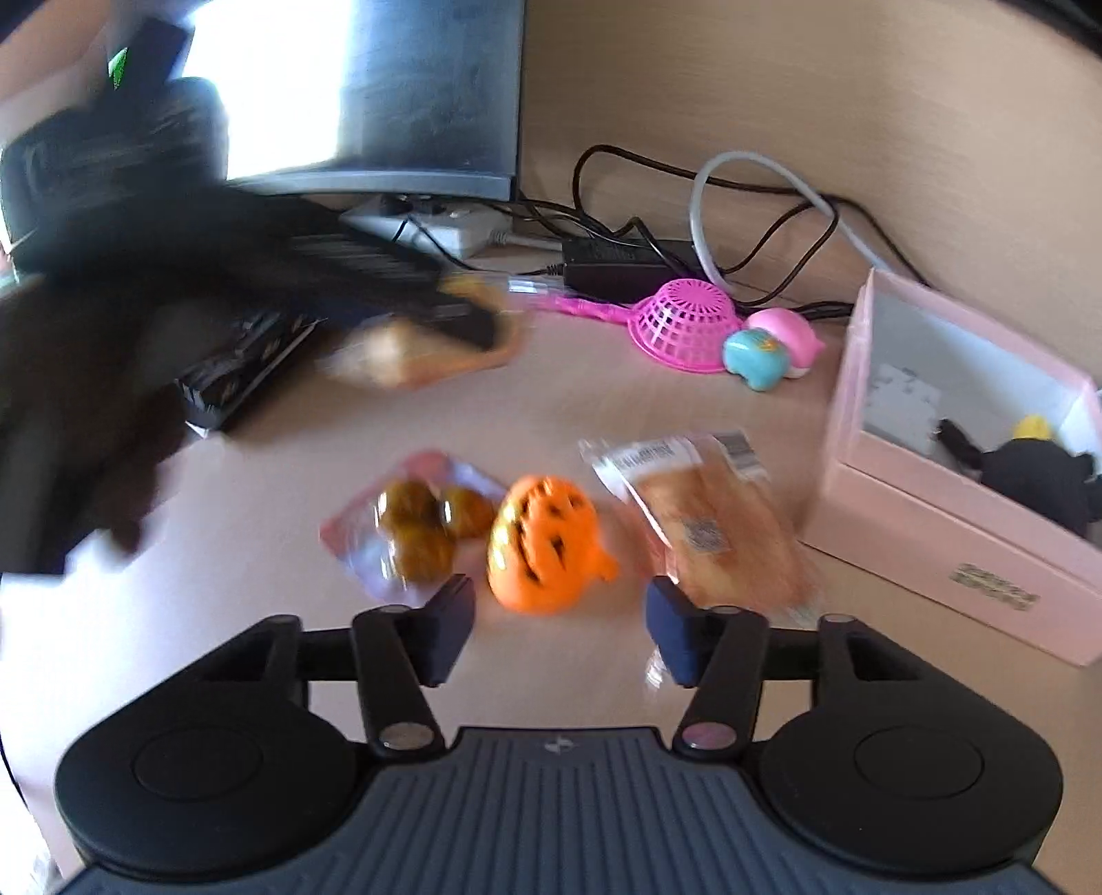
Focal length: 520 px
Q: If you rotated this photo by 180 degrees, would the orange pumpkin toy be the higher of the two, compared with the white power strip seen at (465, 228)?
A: yes
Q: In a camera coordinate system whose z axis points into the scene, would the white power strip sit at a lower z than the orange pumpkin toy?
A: no
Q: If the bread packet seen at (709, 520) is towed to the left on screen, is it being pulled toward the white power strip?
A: yes
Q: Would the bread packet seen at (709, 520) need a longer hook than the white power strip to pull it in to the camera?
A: no
